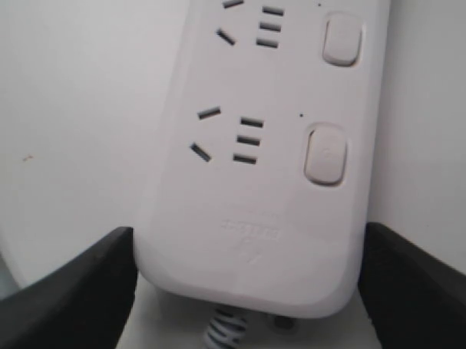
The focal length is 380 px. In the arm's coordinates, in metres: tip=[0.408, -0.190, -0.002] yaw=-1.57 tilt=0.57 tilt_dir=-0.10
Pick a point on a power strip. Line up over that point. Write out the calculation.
Power strip: at (261, 192)
Going straight down, the gripper lands at: (249, 267)
Gap right in the picture ≈ 0.003 m
Gap up in the picture ≈ 0.022 m
Picture right, in the arm's axes = (cos(yaw), sin(yaw)) = (cos(-1.57), sin(-1.57)) = (0.001, -1.000)
Picture up, in the arm's axes = (-sin(yaw), cos(yaw)) = (1.000, 0.001)
Move = gap right × picture right + gap up × picture up = 0.003 × (0.001, -1.000) + 0.022 × (1.000, 0.001) = (0.022, -0.003) m
Target = tip + move = (0.408, -0.190) + (0.022, -0.003) = (0.430, -0.193) m
Distance to move = √(0.022² + (-0.003)²) = 0.022 m
Already lined up (within 0.02 m)? 0.022 ≥ 0.02, so no
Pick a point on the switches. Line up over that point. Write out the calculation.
Switches: at (326, 153)
Going straight down, the gripper lands at: (249, 267)
Gap right in the picture ≈ 0.023 m
Gap up in the picture ≈ 0.034 m
Picture right, in the arm's axes = (cos(yaw), sin(yaw)) = (cos(-1.57), sin(-1.57)) = (0.001, -1.000)
Picture up, in the arm's axes = (-sin(yaw), cos(yaw)) = (1.000, 0.001)
Move = gap right × picture right + gap up × picture up = 0.023 × (0.001, -1.000) + 0.034 × (1.000, 0.001) = (0.034, -0.023) m
Target = tip + move = (0.408, -0.190) + (0.034, -0.023) = (0.442, -0.213) m
Distance to move = √(0.034² + (-0.023)²) = 0.041 m
Already lined up (within 0.02 m)? 0.041 ≥ 0.02, so no
